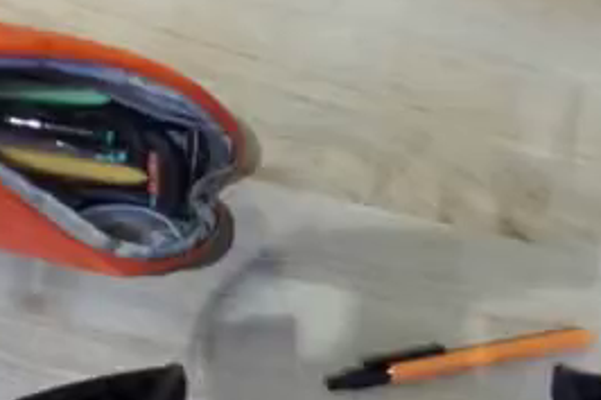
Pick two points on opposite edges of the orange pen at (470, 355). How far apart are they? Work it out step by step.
Actual span ≈ 14.5 cm
Edges: (327, 379), (592, 335)
Apparent span = √((592 − 327)² + (379 − 335)²) = 269 px
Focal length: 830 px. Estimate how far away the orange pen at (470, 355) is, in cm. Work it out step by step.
Distance from the camera = focal length × actual span / apparent span = 830 × 14.5 / 269 = 44.7 cm
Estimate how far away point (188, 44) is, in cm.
42.3
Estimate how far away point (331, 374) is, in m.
0.435
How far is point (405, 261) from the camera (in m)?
0.438
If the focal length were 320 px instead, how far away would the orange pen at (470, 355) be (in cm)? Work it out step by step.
Distance from the camera = focal length × actual span / apparent span = 320 × 14.5 / 269 = 17.2 cm
